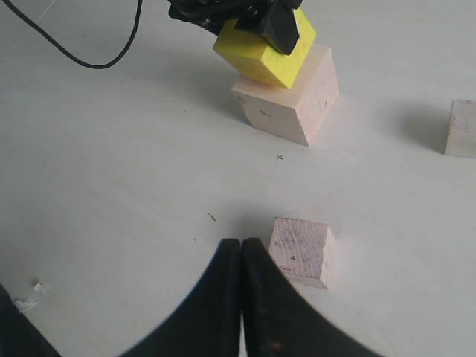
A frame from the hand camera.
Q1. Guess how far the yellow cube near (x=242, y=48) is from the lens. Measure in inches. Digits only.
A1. 12.8

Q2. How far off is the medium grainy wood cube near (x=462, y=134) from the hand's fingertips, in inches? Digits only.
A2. 11.7

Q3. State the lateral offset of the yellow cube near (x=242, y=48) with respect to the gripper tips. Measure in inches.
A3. right 0.2

